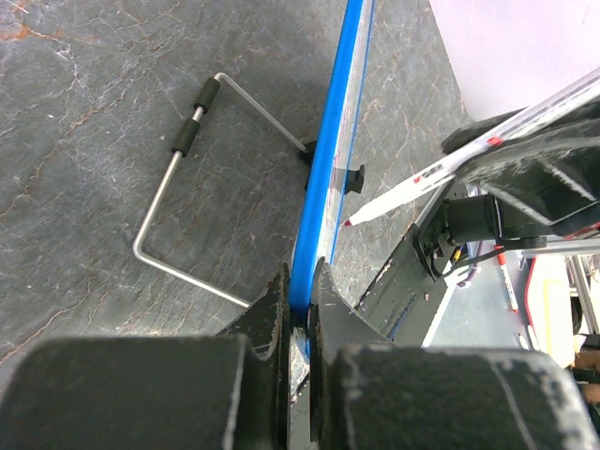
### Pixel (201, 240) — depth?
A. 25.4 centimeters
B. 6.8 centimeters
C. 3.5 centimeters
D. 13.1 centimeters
A

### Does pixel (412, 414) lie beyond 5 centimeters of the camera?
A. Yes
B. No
B

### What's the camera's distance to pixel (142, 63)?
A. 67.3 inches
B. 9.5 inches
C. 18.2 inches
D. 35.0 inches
B

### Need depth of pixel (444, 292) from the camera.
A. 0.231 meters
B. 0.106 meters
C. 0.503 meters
C

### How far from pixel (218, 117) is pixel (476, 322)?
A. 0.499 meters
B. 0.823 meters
A

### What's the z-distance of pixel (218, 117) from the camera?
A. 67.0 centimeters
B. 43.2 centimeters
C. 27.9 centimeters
C

